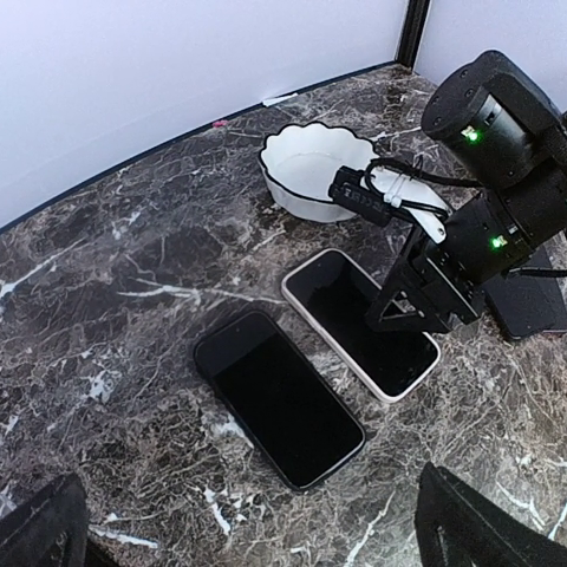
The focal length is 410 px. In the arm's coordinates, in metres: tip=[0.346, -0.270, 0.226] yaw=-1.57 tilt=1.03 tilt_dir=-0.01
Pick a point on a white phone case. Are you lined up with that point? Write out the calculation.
White phone case: at (291, 298)
Going straight down, the gripper lands at: (249, 522)
Gap right in the picture ≈ 0.040 m
Gap up in the picture ≈ 0.190 m
Picture right, in the arm's axes = (cos(yaw), sin(yaw)) = (cos(-1.57), sin(-1.57)) = (0.001, -1.000)
Picture up, in the arm's axes = (-sin(yaw), cos(yaw)) = (1.000, 0.001)
Move = gap right · picture right + gap up · picture up = 0.040 · (0.001, -1.000) + 0.190 · (1.000, 0.001) = (0.190, -0.040) m
New position = tip + move = (0.346, -0.270) + (0.190, -0.040) = (0.536, -0.310) m
Length of the move = √(0.190² + (-0.040)²) = 0.194 m
Lined up (within 0.02 m)? 0.194 ≥ 0.02, so no
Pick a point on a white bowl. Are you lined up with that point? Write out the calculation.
White bowl: at (301, 158)
Going straight down, the gripper lands at: (249, 522)
Gap right in the picture ≈ 0.069 m
Gap up in the picture ≈ 0.383 m
Picture right, in the arm's axes = (cos(yaw), sin(yaw)) = (cos(-1.57), sin(-1.57)) = (0.001, -1.000)
Picture up, in the arm's axes = (-sin(yaw), cos(yaw)) = (1.000, 0.001)
Move = gap right · picture right + gap up · picture up = 0.069 · (0.001, -1.000) + 0.383 · (1.000, 0.001) = (0.383, -0.069) m
New position = tip + move = (0.346, -0.270) + (0.383, -0.069) = (0.729, -0.339) m
Length of the move = √(0.383² + (-0.069)²) = 0.389 m
Lined up (within 0.02 m)? 0.389 ≥ 0.02, so no
